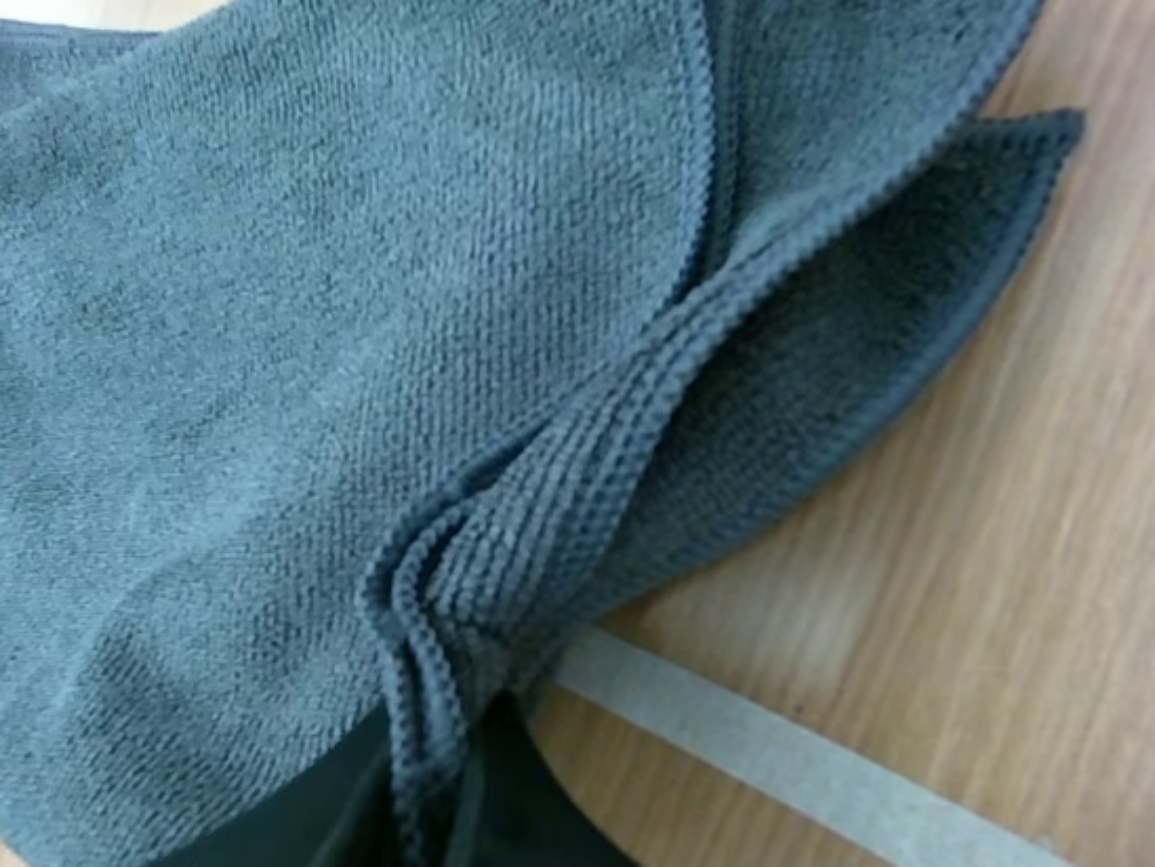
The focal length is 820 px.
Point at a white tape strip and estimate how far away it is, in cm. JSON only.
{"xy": [973, 861], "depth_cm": 11.1}
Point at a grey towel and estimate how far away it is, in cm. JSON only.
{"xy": [329, 341], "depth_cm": 16.1}
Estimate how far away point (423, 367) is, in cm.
14.2
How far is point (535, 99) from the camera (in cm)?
14.1
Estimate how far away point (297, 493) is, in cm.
15.0
